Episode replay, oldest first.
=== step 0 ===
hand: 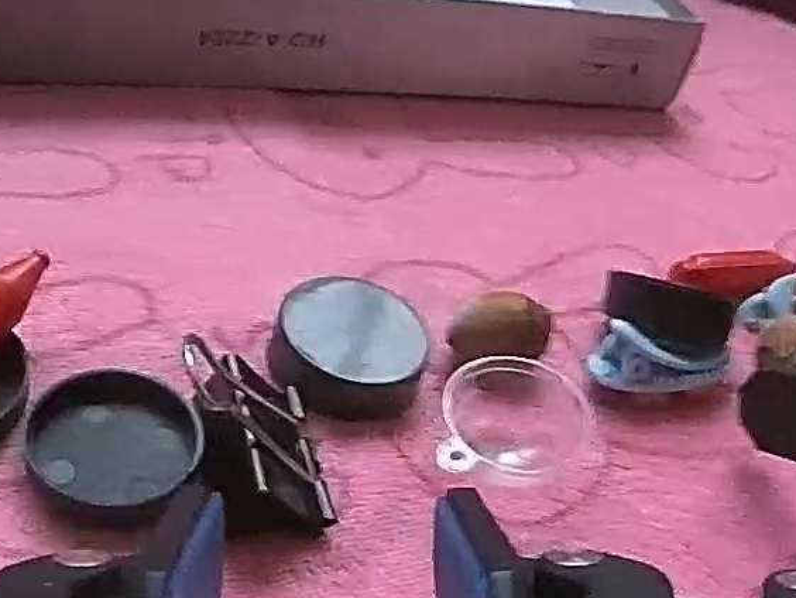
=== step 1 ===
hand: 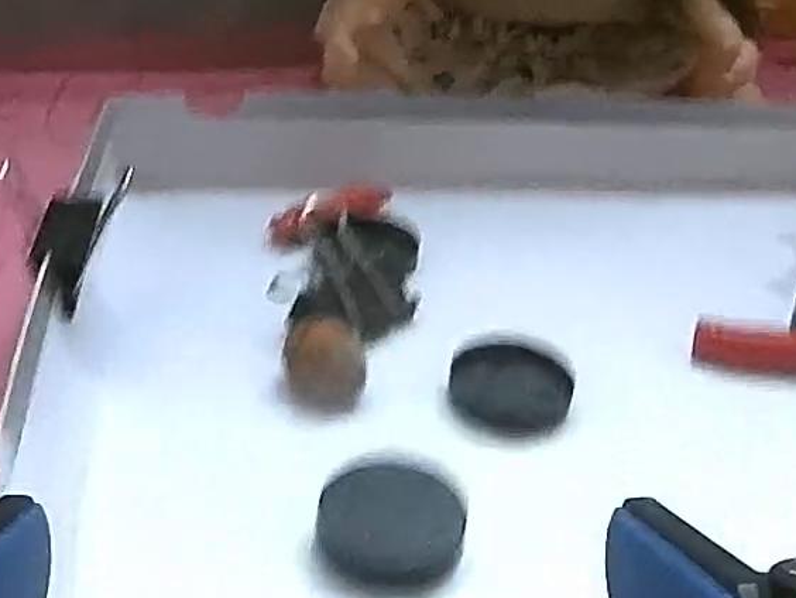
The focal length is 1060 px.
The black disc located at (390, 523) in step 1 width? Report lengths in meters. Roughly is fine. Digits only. 0.03
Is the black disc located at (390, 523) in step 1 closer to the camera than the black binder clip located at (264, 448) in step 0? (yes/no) no
